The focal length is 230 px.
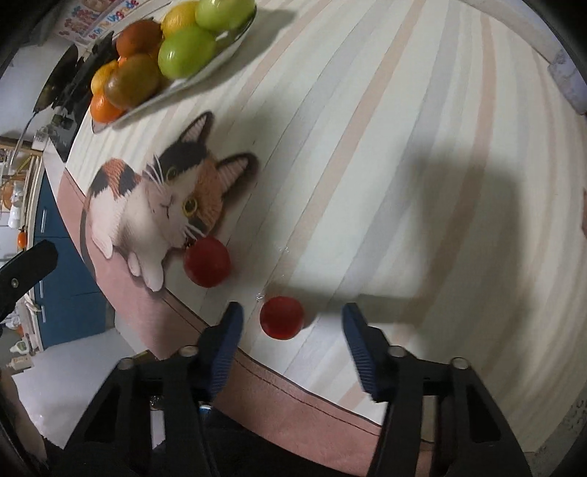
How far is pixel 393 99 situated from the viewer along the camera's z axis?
4.94 inches

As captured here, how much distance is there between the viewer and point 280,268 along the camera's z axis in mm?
149

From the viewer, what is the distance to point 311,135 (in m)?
0.142

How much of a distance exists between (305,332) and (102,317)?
180.8cm

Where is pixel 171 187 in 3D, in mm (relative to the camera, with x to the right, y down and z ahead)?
(-107, -55, 176)

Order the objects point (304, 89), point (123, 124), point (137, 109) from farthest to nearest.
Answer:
point (123, 124) → point (137, 109) → point (304, 89)

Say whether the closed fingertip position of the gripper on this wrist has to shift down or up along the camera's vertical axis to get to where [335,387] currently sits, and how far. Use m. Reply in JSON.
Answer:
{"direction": "down", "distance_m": 0.062}

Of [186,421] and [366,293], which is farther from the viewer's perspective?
[366,293]

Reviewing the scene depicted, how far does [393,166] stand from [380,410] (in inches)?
6.89

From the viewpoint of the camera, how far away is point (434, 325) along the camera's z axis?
0.122 meters

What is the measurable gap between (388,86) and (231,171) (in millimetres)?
137

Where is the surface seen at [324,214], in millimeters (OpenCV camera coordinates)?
(21, -22, 141)

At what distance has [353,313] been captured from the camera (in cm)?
10.5

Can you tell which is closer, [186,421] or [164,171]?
[186,421]

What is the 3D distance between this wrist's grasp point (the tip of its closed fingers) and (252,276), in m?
0.042

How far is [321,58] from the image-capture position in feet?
0.454

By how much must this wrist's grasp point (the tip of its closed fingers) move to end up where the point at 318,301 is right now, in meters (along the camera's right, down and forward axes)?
(0.016, -0.003, 0.013)

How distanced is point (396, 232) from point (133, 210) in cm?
23.9

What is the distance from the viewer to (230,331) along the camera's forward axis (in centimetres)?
9.4

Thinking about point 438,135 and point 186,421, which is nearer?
point 186,421

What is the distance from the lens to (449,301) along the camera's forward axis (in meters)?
0.119

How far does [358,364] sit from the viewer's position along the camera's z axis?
0.288 ft

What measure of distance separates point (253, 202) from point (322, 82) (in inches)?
4.33

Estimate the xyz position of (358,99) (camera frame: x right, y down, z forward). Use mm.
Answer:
(49, -108, 132)

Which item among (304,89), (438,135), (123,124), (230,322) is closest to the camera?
(230,322)

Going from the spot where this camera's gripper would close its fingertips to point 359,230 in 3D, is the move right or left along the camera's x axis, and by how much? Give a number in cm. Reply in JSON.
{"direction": "right", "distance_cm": 4.1}

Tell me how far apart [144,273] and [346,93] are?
0.235 metres
